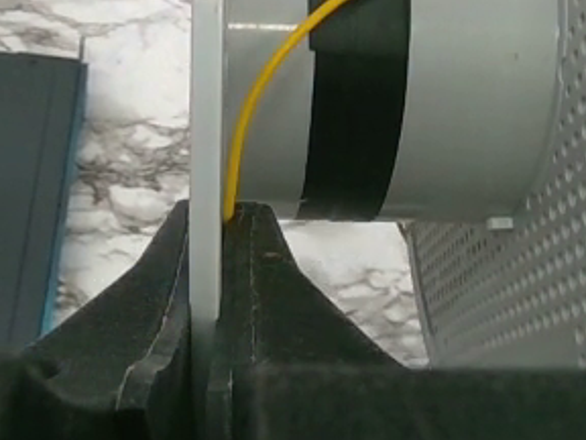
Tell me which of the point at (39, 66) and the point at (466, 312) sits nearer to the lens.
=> The point at (466, 312)
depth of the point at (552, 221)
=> About 14.5 centimetres
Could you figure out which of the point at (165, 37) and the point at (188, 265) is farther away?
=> The point at (165, 37)
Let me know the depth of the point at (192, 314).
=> About 9.5 centimetres
